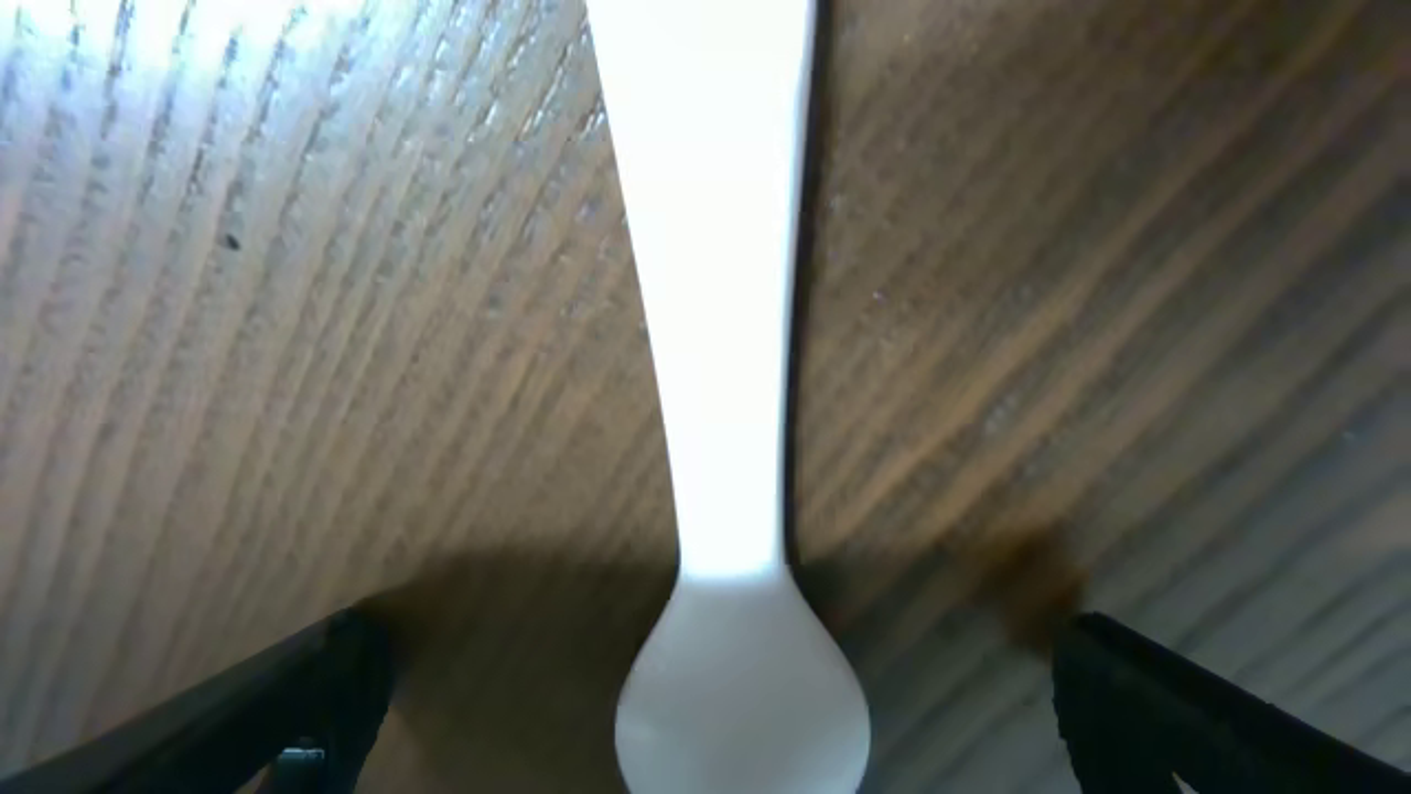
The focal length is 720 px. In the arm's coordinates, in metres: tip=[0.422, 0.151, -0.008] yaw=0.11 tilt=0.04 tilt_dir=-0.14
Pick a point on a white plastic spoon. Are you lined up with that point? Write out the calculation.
White plastic spoon: at (728, 398)
Going straight down, the gripper lands at: (703, 651)
Gap right in the image ≈ 0.002 m
Gap up in the image ≈ 0.037 m
Image right, in the arm's axes = (cos(yaw), sin(yaw)) = (cos(0.11), sin(0.11)) = (0.994, 0.110)
Image up, in the arm's axes = (-sin(yaw), cos(yaw)) = (-0.110, 0.994)
Move = gap right × image right + gap up × image up = 0.002 × (0.994, 0.110) + 0.037 × (-0.110, 0.994) = (-0.002, 0.037) m
Goal = tip + move = (0.422, 0.151) + (-0.002, 0.037) = (0.420, 0.188) m
Distance to move = √((-0.002)² + 0.037²) = 0.037 m
Lined up (within 0.02 m)? 0.037 ≥ 0.02, so no
